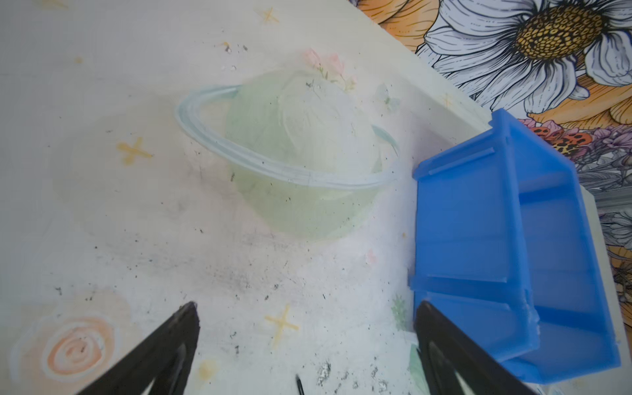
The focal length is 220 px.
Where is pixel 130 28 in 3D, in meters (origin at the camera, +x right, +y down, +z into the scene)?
(-0.166, -0.141, 0.206)

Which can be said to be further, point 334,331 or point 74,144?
point 334,331

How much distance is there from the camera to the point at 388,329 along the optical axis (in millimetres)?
241

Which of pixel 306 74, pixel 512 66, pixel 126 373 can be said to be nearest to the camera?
pixel 126 373

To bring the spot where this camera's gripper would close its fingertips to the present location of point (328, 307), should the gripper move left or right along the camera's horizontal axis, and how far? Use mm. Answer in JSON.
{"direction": "right", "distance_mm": 20}

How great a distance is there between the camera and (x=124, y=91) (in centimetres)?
19.1

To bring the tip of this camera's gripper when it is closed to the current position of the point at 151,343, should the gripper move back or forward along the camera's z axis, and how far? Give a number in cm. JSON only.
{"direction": "back", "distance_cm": 2.4}

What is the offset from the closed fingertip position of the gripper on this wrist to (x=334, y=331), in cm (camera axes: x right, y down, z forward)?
(2.6, 7.7, 12.2)

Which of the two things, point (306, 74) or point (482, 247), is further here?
point (306, 74)

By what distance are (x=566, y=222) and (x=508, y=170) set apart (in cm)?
13.7

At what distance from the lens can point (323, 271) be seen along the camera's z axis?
226 mm

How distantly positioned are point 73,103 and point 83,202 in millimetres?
76

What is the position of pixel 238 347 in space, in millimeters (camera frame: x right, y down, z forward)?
(-58, 119, 181)

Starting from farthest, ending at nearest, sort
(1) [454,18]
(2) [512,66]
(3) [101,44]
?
1. (2) [512,66]
2. (1) [454,18]
3. (3) [101,44]

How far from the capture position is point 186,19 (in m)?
0.231

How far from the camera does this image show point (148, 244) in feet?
0.566

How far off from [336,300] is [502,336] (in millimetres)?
133

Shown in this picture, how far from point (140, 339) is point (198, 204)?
98 mm

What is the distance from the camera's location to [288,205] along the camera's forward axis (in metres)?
0.228

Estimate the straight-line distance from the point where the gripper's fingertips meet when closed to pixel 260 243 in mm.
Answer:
122

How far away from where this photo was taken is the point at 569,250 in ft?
0.816

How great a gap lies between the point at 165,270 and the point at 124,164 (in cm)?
8.7

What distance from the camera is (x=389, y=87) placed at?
0.342 metres

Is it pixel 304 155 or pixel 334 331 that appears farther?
pixel 304 155

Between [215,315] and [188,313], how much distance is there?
108 mm

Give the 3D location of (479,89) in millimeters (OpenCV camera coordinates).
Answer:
(344, -191, 446)

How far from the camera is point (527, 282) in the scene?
0.171m
